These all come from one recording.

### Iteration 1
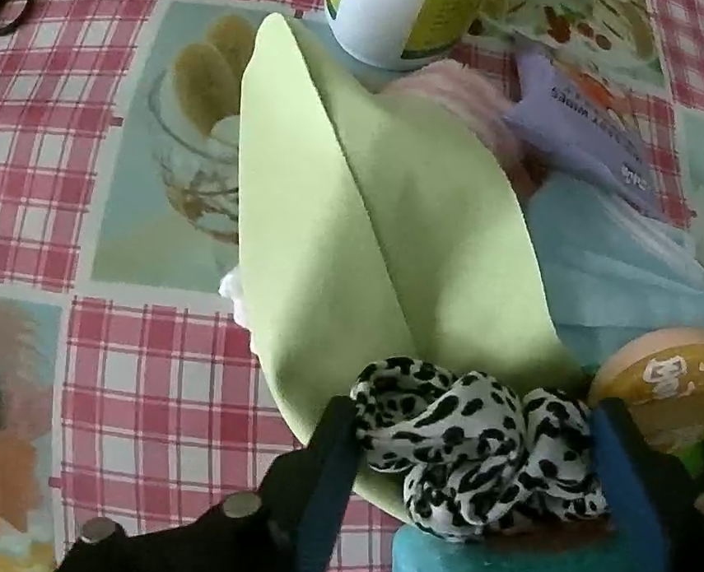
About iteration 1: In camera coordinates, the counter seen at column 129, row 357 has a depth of 15 centimetres.

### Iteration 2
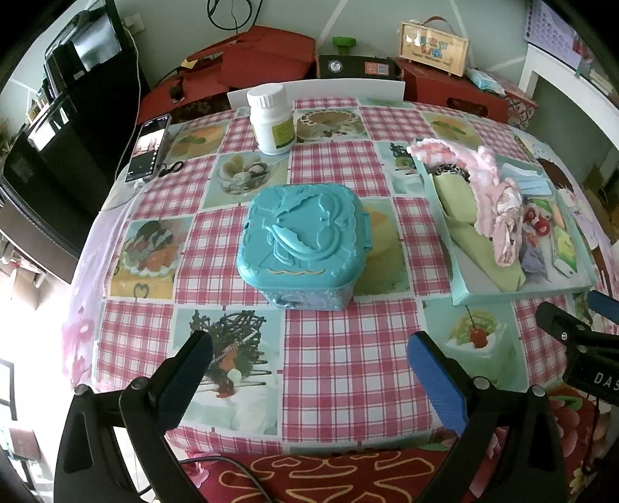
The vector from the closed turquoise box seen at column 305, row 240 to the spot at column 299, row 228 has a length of 1 centimetre.
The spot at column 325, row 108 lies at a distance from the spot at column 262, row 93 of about 19 centimetres.
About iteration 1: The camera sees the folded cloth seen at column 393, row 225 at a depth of 12 centimetres.
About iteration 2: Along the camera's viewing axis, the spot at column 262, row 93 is 23 centimetres out.
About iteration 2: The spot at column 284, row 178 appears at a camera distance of 29 centimetres.
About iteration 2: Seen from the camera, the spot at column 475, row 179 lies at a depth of 20 centimetres.
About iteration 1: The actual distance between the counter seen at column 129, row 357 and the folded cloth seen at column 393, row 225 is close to 9 centimetres.
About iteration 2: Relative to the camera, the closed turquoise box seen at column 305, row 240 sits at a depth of 14 centimetres.
